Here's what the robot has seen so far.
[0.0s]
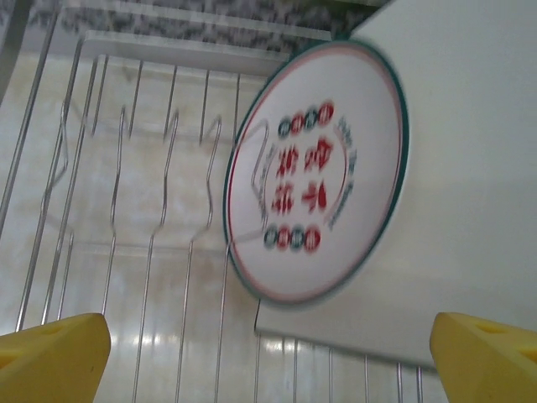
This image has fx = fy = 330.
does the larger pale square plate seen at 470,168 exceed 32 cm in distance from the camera no
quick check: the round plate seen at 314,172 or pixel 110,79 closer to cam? the round plate seen at 314,172
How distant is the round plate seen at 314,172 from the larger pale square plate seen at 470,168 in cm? 9.4 cm
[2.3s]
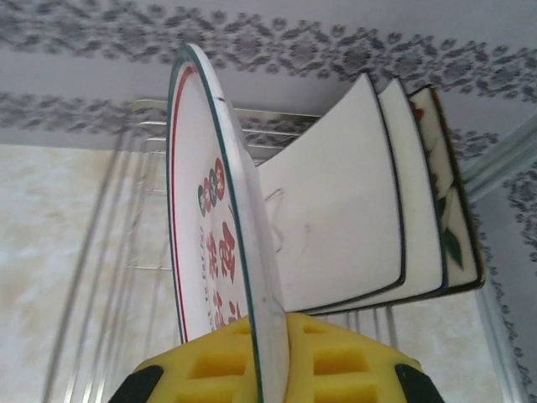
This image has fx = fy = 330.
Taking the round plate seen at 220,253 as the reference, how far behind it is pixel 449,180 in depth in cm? 13.8 cm
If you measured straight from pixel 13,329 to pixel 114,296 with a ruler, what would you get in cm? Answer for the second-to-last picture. 7.8 cm
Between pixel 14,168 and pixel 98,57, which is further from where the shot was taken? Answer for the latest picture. pixel 14,168
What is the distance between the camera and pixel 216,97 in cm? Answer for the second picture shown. 7.4 cm
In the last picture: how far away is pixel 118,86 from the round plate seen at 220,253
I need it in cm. 33.4 cm
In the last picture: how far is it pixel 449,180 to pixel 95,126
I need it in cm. 44.4 cm
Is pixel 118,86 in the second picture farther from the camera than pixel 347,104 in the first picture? yes
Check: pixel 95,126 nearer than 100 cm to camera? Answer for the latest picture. yes
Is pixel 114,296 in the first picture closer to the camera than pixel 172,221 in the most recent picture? no
